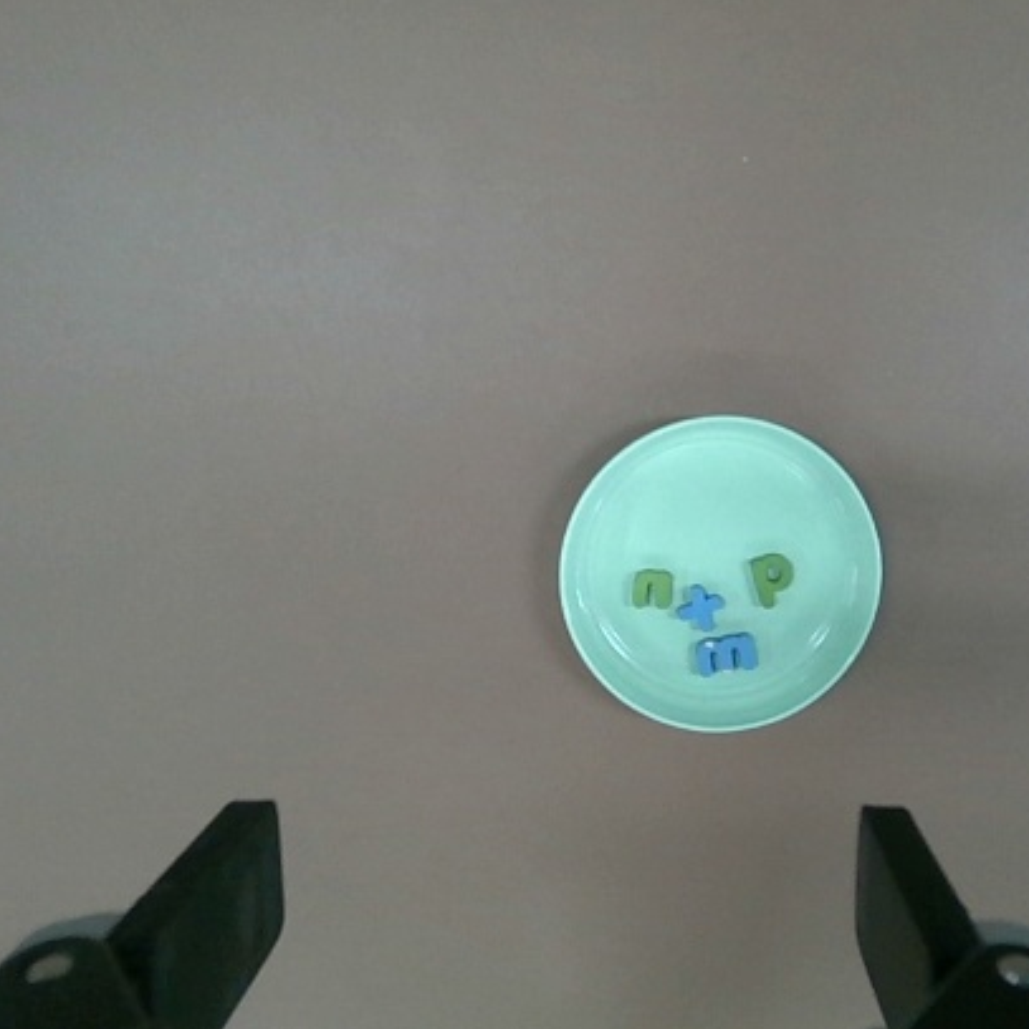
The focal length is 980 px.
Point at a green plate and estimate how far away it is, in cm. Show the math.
Pixel: (719, 554)
Opposite edges: (560, 575), (881, 575)
Span in the image = 881 - 560 = 321 px
Actual span ~ 20.0 cm
Depth = focal length * actual span / span in the image = 980 * 20.0 / 321 = 61.1 cm
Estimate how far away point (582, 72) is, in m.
0.590
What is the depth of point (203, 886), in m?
0.125
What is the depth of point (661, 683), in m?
0.634
